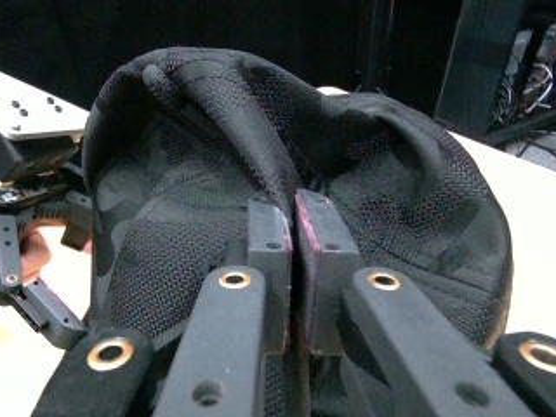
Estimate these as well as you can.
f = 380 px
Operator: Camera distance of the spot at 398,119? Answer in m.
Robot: ~0.134 meters
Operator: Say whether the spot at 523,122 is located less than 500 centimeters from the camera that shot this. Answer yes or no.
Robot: Yes
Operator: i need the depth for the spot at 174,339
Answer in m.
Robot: ~0.063 meters
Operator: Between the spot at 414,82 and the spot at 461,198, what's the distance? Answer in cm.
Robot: ~170.4 centimeters
